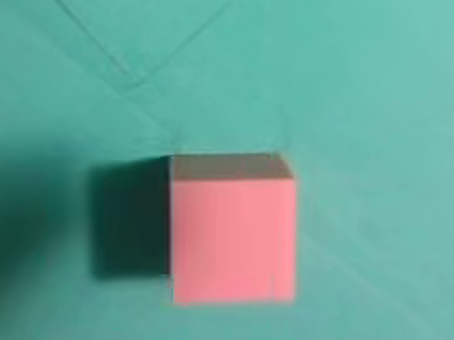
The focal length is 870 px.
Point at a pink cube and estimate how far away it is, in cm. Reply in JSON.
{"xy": [232, 200], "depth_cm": 20.4}
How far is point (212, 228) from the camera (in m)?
0.204
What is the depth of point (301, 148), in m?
0.236
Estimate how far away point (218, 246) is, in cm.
20.5
